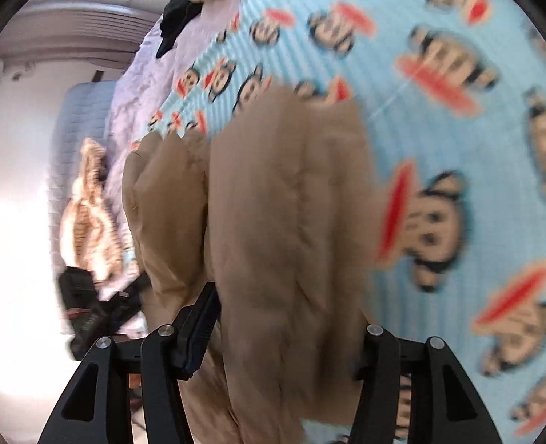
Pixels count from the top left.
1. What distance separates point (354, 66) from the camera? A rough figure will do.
Close to 15 centimeters.
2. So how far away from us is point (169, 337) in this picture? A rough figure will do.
It's roughly 7 centimeters from the lens.
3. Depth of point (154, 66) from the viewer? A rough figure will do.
Estimated at 65 centimeters.
